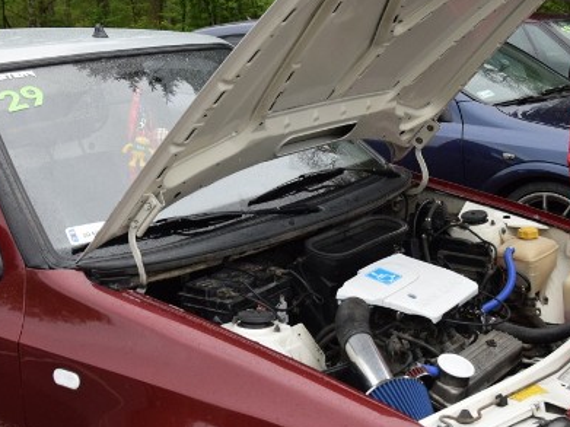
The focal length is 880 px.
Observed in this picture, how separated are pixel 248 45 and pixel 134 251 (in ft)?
2.10

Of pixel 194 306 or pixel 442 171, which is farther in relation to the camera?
pixel 442 171

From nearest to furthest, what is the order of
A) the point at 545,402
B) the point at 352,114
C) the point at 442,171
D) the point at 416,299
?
the point at 545,402
the point at 416,299
the point at 352,114
the point at 442,171

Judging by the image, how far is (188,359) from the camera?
2142mm

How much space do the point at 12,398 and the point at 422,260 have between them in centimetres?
141

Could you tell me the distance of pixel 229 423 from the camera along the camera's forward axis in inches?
81.3

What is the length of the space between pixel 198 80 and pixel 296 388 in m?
1.52

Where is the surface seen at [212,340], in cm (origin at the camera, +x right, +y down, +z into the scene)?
(-17, 30, 214)

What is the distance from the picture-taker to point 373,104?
3.16m

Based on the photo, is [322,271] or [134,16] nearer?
[322,271]

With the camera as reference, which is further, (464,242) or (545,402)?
(464,242)

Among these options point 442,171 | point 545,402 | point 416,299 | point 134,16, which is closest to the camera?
point 545,402

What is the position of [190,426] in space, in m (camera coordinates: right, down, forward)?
(-0.22, 0.50, 2.12)

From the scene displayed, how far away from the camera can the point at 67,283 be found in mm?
2385

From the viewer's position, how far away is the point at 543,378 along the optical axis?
7.46 ft

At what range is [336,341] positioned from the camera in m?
2.67

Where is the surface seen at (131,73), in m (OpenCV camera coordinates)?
(-0.52, -0.48, 3.06)

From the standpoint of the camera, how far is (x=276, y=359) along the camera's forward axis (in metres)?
2.09

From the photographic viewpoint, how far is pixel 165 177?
242cm

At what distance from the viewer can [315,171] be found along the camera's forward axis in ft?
10.4

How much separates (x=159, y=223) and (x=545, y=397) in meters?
1.20

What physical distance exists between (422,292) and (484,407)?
55 cm

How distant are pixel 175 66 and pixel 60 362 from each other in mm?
1269
